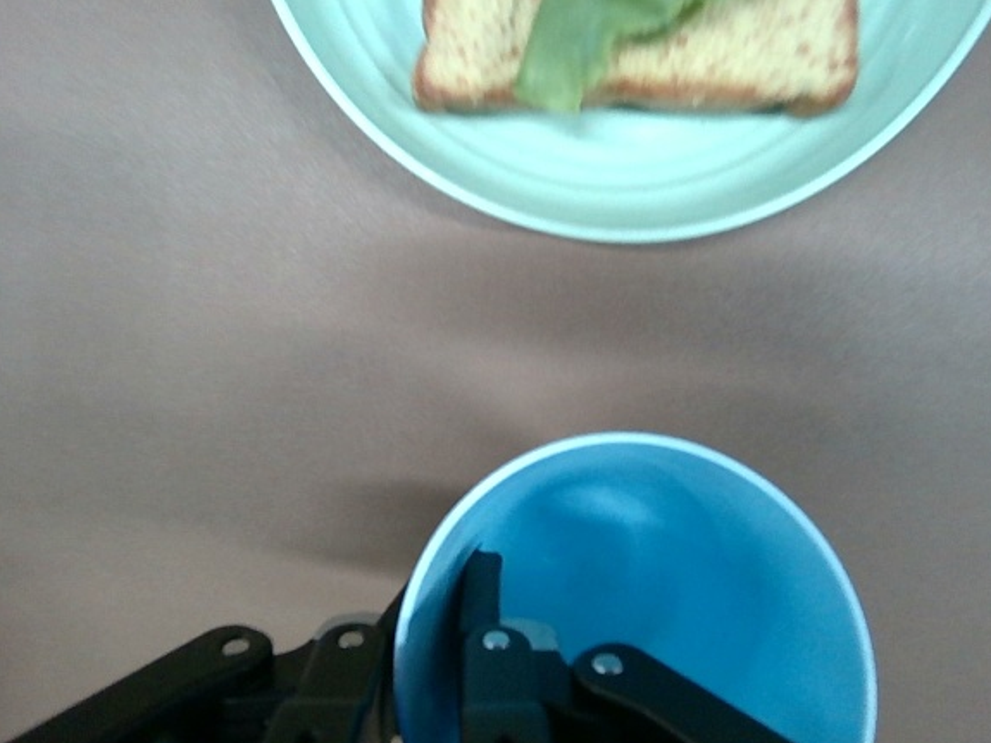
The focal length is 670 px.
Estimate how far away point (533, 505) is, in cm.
19.0
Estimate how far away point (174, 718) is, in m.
0.097
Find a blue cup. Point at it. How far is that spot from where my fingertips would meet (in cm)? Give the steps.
Where the fingertips would meet: at (454, 615), depth: about 16.4 cm
Blue cup: at (641, 540), depth: about 18.7 cm
Forward = object depth - fingertip depth = 18.7 - 16.4 = 2.3 cm
Right of the fingertips: about 5.1 cm
Down from the fingertips: about -1.2 cm
Straight-line distance = sqrt(forward^2 + right^2 + down^2) = sqrt(2.3^2 + 5.1^2 + (-1.2)^2) = 5.7 cm
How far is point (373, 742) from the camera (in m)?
0.089
